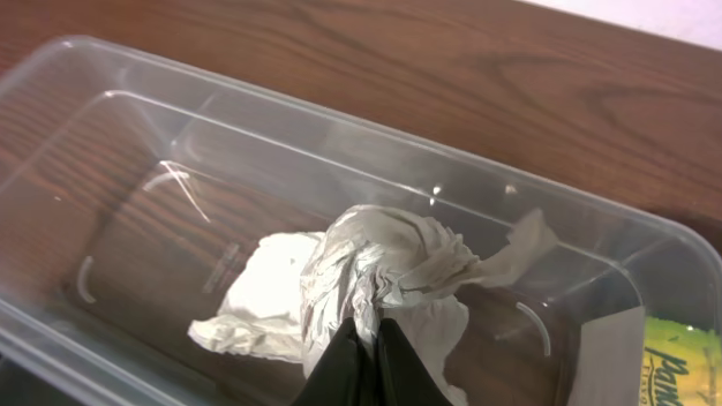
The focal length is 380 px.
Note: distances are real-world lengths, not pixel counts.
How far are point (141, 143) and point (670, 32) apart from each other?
0.43 m

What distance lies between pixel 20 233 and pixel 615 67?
0.43 meters

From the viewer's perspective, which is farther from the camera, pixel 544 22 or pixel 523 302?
pixel 544 22

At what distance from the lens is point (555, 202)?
14.8 centimetres

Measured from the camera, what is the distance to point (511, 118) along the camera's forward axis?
285 millimetres

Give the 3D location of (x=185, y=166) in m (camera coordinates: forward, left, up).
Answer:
(0.267, 0.125, 0.026)

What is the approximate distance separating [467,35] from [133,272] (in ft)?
1.05

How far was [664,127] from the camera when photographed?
275mm

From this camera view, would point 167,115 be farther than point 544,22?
No

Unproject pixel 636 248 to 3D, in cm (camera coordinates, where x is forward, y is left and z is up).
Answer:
(14.6, -10.9, -1.8)

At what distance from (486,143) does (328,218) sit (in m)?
0.13

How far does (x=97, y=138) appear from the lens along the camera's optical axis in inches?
8.82

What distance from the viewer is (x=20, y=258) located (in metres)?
0.20

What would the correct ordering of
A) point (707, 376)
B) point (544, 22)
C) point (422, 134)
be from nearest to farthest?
point (707, 376) < point (422, 134) < point (544, 22)

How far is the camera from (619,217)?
0.459 feet

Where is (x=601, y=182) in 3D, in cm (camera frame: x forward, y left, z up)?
(25.5, -16.6, 1.4)

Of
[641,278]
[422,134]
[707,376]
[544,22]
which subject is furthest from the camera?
[544,22]

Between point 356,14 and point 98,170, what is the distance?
0.830ft

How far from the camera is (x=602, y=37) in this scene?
12.76 inches

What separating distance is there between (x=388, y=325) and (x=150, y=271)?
0.656 feet

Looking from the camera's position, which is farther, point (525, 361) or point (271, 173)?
point (271, 173)

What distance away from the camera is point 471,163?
0.495ft

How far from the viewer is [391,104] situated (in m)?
0.30
